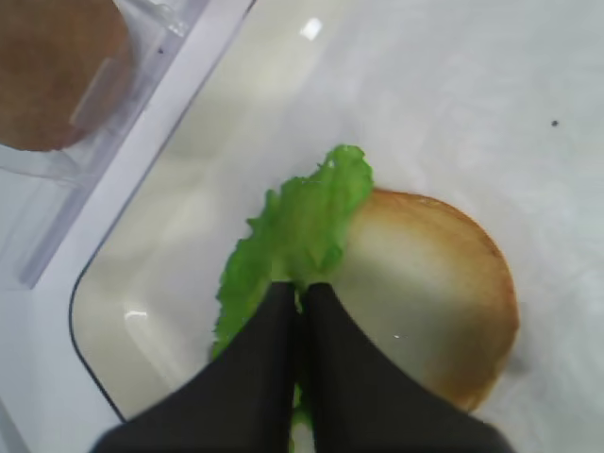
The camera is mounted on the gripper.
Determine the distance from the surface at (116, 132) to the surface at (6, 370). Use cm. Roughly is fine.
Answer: They're about 16 centimetres apart.
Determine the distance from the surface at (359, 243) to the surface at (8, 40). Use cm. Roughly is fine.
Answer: They're about 18 centimetres apart.
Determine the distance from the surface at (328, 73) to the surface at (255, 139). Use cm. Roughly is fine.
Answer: They're about 5 centimetres apart.
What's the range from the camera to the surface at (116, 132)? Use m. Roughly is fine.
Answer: Somewhere near 0.26 metres.
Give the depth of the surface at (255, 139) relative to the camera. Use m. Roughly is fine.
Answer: 0.22 metres.
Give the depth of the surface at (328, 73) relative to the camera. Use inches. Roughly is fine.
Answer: That's 8 inches.
